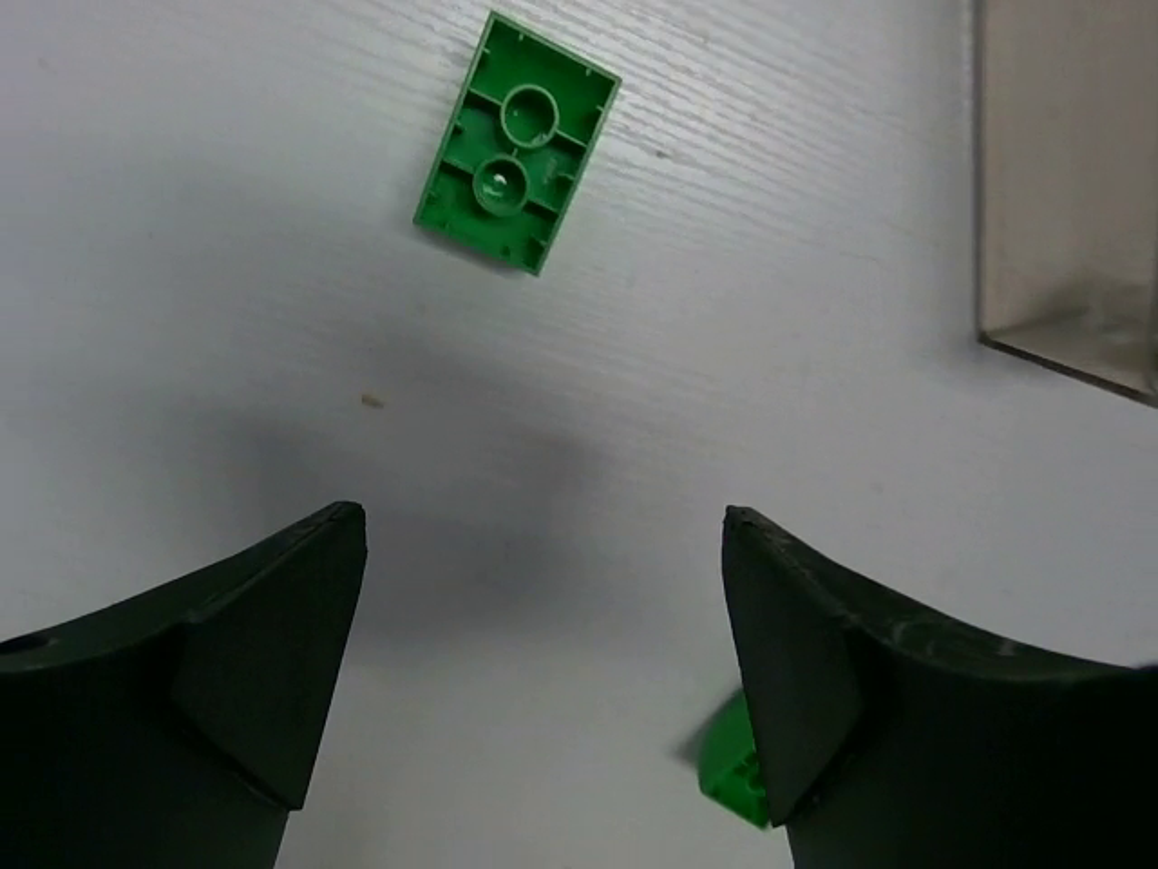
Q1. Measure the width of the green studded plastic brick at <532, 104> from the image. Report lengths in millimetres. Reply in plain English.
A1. About 32 mm, judging by the image.

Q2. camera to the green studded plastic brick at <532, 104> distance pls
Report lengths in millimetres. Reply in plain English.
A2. Its depth is about 163 mm.

